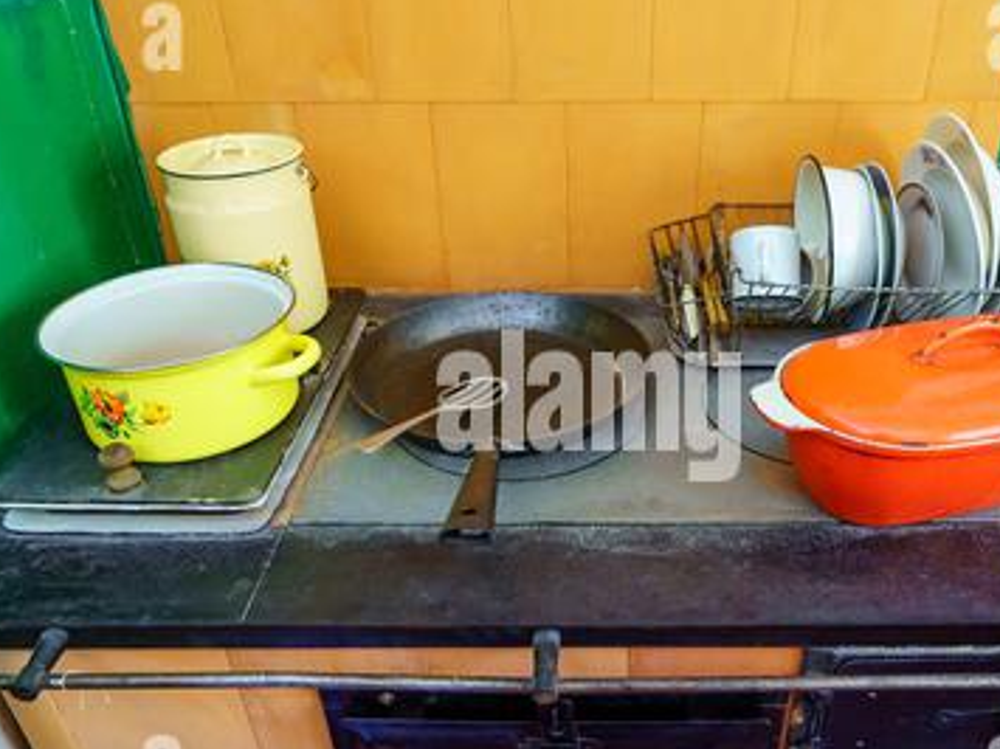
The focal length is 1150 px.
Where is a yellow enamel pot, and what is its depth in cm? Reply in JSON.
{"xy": [181, 359], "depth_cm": 112.8}
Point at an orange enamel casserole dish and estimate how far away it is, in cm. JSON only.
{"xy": [953, 412], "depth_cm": 94.1}
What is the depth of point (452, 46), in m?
1.231
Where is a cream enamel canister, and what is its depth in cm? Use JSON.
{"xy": [249, 212], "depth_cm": 116.1}
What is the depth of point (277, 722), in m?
1.046
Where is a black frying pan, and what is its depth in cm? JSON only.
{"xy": [480, 330], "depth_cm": 127.5}
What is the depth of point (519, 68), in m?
1.246
